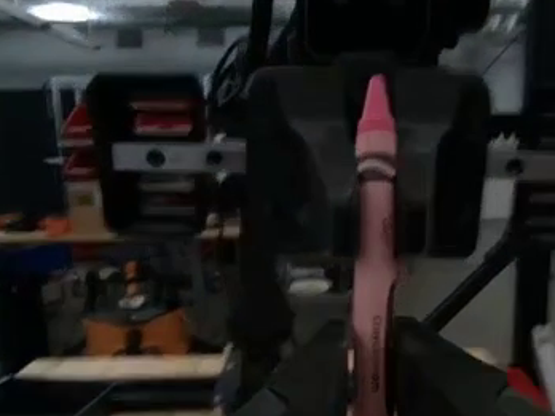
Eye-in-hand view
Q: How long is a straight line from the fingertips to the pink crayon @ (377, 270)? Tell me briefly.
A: Something like 1.7cm.
